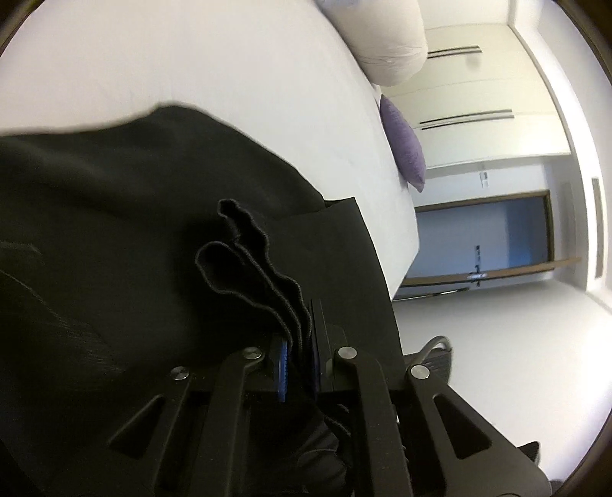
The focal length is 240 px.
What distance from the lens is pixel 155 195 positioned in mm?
106

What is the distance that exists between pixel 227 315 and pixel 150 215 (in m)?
0.068

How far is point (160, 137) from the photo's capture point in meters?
0.110

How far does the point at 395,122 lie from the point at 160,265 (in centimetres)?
110.6

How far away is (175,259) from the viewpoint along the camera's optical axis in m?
0.115

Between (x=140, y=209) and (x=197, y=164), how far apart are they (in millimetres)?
47

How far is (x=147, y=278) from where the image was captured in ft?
0.331

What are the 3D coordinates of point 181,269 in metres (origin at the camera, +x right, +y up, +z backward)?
(-0.067, -0.010, -0.117)

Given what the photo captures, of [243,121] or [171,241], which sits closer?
[171,241]

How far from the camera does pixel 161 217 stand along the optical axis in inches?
4.33

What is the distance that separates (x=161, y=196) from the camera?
109 millimetres

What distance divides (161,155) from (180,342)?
0.104 meters

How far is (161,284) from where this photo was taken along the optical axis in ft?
0.349

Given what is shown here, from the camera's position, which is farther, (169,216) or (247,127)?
(247,127)

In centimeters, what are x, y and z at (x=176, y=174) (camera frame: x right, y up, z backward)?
(-7.4, 4.4, -11.7)

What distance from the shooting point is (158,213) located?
0.356ft

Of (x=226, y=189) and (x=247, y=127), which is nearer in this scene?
(x=226, y=189)
